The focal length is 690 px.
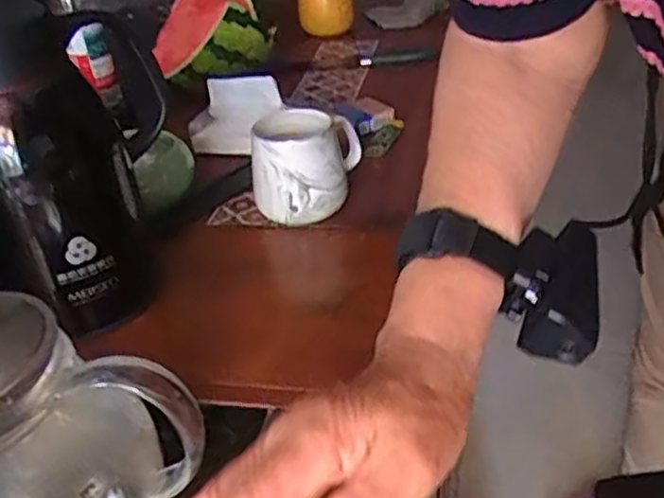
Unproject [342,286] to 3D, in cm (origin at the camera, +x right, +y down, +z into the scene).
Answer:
(1.0, 3.5, 64.6)

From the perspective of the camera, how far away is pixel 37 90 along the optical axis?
508 mm

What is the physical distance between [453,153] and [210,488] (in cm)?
20.6

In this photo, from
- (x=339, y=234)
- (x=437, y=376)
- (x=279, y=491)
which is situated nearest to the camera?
(x=279, y=491)

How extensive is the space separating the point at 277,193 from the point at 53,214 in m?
0.204

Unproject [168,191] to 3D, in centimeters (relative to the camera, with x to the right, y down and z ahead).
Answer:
(-16.9, -5.9, 71.3)

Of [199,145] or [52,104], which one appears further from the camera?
[199,145]

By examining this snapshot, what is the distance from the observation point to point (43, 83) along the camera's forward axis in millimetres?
509

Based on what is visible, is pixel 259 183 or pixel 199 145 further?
pixel 199 145

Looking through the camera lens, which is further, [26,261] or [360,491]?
[26,261]

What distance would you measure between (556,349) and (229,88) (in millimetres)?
657

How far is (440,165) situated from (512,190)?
4.1cm

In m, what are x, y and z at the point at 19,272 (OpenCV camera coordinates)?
(-0.285, 0.021, 0.629)

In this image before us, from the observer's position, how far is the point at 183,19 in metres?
1.023

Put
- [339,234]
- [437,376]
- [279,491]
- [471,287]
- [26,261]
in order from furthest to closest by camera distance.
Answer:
[339,234]
[26,261]
[471,287]
[437,376]
[279,491]

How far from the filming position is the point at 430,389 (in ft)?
0.920

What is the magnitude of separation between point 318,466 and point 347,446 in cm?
1.3

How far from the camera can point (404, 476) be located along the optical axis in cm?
25.0

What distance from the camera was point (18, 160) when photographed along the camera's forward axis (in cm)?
53.4

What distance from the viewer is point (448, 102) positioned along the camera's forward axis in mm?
384

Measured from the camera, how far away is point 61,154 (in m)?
0.537

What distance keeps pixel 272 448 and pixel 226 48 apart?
0.751 m

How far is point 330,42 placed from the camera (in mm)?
1184
